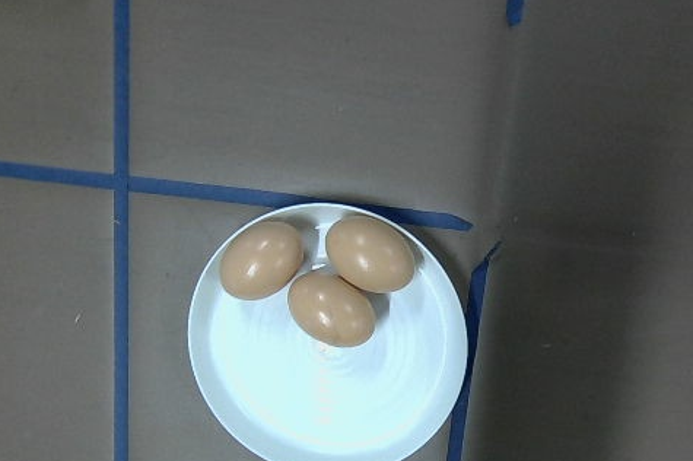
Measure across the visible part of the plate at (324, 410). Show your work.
Real size ≈ 18.3 cm
Opposite edges: (188, 339), (466, 339)
Size in pixels = 466 − 188 = 278 px
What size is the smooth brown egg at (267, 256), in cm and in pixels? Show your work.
Real size ≈ 5.4 cm
Opposite edges: (222, 279), (301, 240)
Size in pixels = √((301 − 222)² + (279 − 240)²) = 88 px
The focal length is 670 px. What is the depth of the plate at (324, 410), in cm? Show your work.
Depth = focal length × real size ÷ size in pixels = 670 × 18.3 ÷ 278 = 44.1 cm
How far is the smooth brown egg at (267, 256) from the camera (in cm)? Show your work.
Depth = focal length × real size ÷ size in pixels = 670 × 5.4 ÷ 88 = 41.1 cm
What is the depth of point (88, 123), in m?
0.429
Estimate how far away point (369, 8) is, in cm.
40.3
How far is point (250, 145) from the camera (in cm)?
42.7
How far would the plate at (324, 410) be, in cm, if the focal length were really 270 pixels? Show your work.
Depth = focal length × real size ÷ size in pixels = 270 × 18.3 ÷ 278 = 17.8 cm
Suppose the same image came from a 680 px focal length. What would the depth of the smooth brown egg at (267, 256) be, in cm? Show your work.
Depth = focal length × real size ÷ size in pixels = 680 × 5.4 ÷ 88 = 41.7 cm
